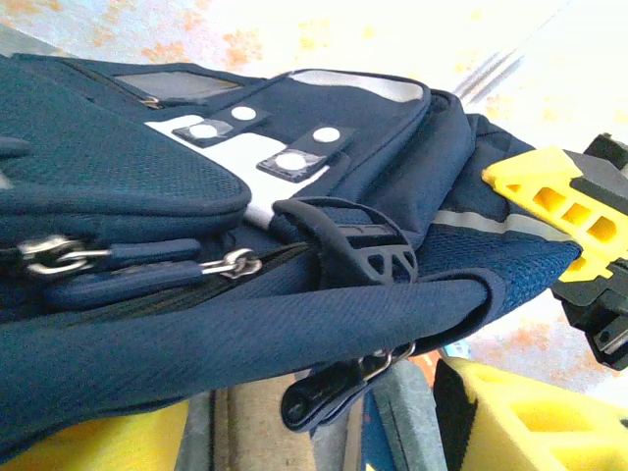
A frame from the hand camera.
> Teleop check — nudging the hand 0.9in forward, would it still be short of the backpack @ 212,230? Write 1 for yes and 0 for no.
1
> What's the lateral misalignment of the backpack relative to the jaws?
1.2in left
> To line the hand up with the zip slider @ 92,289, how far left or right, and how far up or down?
1.9in left; 1.0in up
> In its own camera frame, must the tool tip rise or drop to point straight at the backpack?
up
